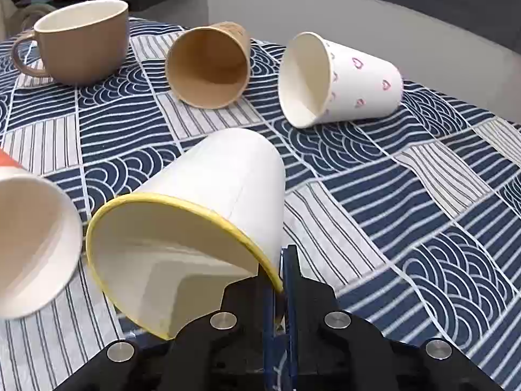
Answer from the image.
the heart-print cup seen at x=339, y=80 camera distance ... 224 mm
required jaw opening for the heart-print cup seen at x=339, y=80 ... 61 mm
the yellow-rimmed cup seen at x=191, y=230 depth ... 142 mm
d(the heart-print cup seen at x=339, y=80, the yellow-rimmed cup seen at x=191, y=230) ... 148 mm
